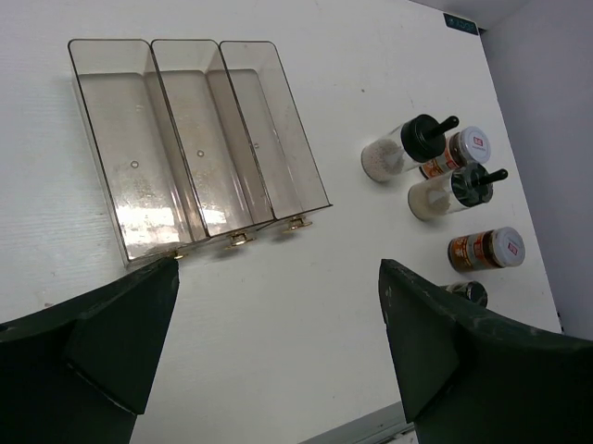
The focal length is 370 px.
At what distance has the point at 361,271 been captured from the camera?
0.524m

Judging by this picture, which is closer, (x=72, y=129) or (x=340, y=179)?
(x=72, y=129)

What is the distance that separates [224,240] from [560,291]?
742 millimetres

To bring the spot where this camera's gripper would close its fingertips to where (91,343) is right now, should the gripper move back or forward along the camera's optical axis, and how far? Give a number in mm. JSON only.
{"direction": "back", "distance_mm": 63}

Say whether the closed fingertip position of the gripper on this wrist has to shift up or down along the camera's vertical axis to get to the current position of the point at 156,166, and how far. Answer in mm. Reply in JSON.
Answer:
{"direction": "up", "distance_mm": 86}

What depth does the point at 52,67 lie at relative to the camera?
1.287 feet

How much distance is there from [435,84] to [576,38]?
1.001ft

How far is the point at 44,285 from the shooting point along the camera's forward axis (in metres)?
0.349

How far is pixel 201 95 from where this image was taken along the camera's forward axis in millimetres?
466

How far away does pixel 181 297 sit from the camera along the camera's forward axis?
0.404 metres

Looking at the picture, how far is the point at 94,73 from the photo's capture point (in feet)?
1.351

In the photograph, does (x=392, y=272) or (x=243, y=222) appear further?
(x=243, y=222)

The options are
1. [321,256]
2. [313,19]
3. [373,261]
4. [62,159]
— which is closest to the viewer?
[62,159]

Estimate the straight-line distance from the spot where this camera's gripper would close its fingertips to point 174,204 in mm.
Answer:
304

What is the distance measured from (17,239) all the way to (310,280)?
327 mm

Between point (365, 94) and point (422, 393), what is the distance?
577mm

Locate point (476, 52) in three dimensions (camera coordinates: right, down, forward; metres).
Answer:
(0.411, -0.381, 0.790)

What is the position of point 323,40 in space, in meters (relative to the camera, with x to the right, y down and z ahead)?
(0.056, -0.301, 0.586)

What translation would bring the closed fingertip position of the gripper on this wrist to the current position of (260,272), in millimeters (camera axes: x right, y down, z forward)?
(-30, 42, 304)

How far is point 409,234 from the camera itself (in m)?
0.581

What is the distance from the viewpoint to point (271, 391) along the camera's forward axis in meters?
0.427

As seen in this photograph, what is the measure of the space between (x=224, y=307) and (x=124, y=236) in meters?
0.137

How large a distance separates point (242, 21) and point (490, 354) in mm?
565

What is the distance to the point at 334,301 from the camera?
492 millimetres

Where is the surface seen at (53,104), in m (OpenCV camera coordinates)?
(-0.253, -0.129, 0.385)

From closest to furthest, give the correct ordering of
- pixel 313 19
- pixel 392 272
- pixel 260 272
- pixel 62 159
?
1. pixel 392 272
2. pixel 62 159
3. pixel 260 272
4. pixel 313 19

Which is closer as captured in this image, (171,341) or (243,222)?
(171,341)
